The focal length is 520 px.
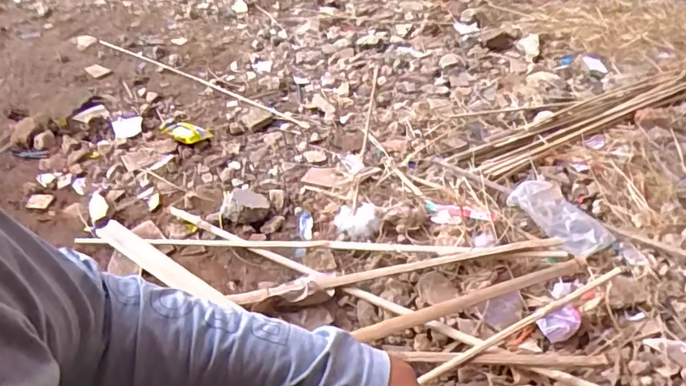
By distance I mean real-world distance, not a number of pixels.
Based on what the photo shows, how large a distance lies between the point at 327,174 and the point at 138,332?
86.5 cm

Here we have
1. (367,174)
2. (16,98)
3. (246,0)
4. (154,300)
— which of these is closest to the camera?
(154,300)

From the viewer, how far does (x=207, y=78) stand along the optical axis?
1586 millimetres

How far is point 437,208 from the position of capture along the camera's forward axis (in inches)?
44.43

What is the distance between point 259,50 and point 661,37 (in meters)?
1.361

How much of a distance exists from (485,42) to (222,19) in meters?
0.926

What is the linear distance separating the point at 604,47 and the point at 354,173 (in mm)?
1120

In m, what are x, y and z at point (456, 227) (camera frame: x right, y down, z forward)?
(0.234, 0.071, 1.080)

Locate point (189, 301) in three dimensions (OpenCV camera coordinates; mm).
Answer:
(-128, 90, 437)

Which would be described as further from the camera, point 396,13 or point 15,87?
point 396,13

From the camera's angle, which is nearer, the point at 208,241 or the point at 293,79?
the point at 208,241

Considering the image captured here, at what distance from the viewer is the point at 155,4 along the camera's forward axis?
6.282 ft

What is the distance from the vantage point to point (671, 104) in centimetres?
150.2

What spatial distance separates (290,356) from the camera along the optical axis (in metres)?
0.415

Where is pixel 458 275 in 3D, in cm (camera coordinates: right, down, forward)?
(22.4, 15.9, 101.9)

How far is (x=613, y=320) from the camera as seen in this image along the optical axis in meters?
0.953

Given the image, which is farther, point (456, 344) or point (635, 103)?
point (635, 103)

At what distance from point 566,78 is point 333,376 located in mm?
1496

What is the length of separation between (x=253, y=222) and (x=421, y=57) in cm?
88.3

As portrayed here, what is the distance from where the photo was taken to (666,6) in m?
1.943

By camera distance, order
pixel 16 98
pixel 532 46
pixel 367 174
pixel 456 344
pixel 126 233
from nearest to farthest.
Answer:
pixel 126 233 → pixel 456 344 → pixel 367 174 → pixel 16 98 → pixel 532 46

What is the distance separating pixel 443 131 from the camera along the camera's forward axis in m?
1.349

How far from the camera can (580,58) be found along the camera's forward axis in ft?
5.694
